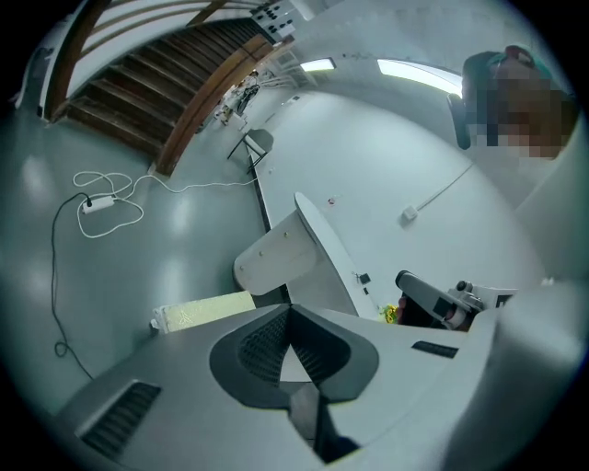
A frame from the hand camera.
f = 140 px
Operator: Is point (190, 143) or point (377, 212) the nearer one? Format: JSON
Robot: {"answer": "point (377, 212)"}
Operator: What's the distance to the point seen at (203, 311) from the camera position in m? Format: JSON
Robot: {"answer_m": 0.377}
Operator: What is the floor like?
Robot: Smooth, shiny and grey-green
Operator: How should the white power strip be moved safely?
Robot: Unplug it first, then lift it by its body rather than pulling on the cords.
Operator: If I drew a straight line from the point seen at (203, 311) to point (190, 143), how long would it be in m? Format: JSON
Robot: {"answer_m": 2.241}
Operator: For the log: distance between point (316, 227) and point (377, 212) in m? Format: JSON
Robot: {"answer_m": 0.676}
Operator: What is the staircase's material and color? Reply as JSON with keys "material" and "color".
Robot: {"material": "wood", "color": "brown"}
